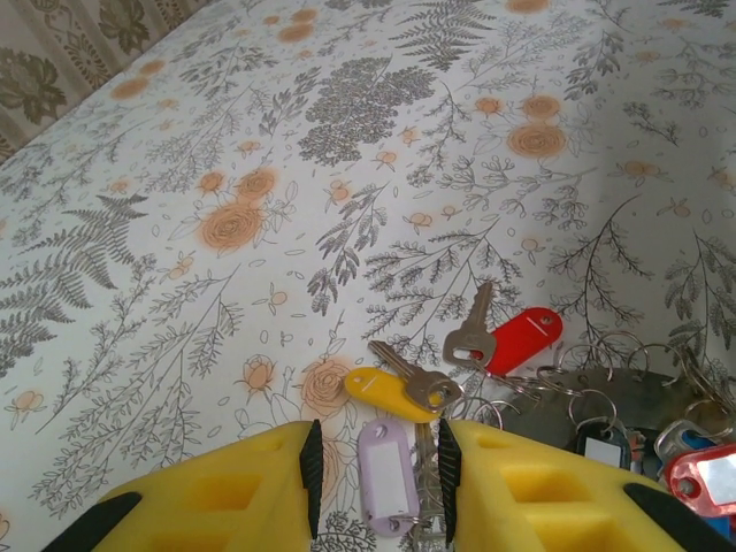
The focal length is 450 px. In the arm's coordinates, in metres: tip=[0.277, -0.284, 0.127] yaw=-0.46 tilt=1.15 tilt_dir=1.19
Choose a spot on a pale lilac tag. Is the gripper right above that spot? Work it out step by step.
Pale lilac tag: at (386, 472)
Going straight down, the gripper lands at: (426, 537)
Offset right in the image ≈ -0.015 m
Offset up in the image ≈ 0.026 m
Image right, in the arm's axes = (cos(yaw), sin(yaw)) = (cos(-0.46), sin(-0.46)) = (0.896, -0.444)
Image up, in the arm's axes = (-sin(yaw), cos(yaw)) = (0.444, 0.896)
Move = offset right · image right + offset up · image up = -0.015 · (0.896, -0.444) + 0.026 · (0.444, 0.896) = (-0.002, 0.030) m
New position = tip + move = (0.277, -0.284) + (-0.002, 0.030) = (0.275, -0.254) m
Distance to move = √((-0.002)² + 0.030²) = 0.030 m
Lined up (within 0.02 m)? 0.030 ≥ 0.02, so no
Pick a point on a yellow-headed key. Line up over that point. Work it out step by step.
Yellow-headed key: at (389, 393)
Going straight down, the gripper lands at: (426, 537)
Offset right in the image ≈ -0.012 m
Offset up in the image ≈ 0.058 m
Image right, in the arm's axes = (cos(yaw), sin(yaw)) = (cos(-0.46), sin(-0.46)) = (0.896, -0.444)
Image up, in the arm's axes = (-sin(yaw), cos(yaw)) = (0.444, 0.896)
Move = offset right · image right + offset up · image up = -0.012 · (0.896, -0.444) + 0.058 · (0.444, 0.896) = (0.015, 0.057) m
New position = tip + move = (0.277, -0.284) + (0.015, 0.057) = (0.292, -0.227) m
Distance to move = √(0.015² + 0.057²) = 0.059 m
Lined up before the move (within 0.02 m)? 0.059 ≥ 0.02, so no
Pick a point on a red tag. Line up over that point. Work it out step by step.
Red tag: at (523, 337)
Going straight down, the gripper lands at: (426, 537)
Offset right in the image ≈ 0.055 m
Offset up in the image ≈ 0.083 m
Image right, in the arm's axes = (cos(yaw), sin(yaw)) = (cos(-0.46), sin(-0.46)) = (0.896, -0.444)
Image up, in the arm's axes = (-sin(yaw), cos(yaw)) = (0.444, 0.896)
Move = offset right · image right + offset up · image up = 0.055 · (0.896, -0.444) + 0.083 · (0.444, 0.896) = (0.086, 0.050) m
New position = tip + move = (0.277, -0.284) + (0.086, 0.050) = (0.363, -0.234) m
Distance to move = √(0.086² + 0.050²) = 0.099 m
Lined up before the move (within 0.02 m)? 0.099 ≥ 0.02, so no
